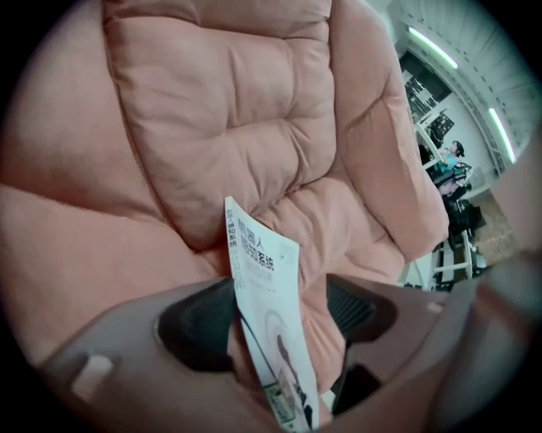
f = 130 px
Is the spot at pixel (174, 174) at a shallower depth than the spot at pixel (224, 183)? Yes
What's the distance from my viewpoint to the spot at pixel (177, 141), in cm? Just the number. 9.7
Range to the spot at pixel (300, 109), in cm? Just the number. 17.8
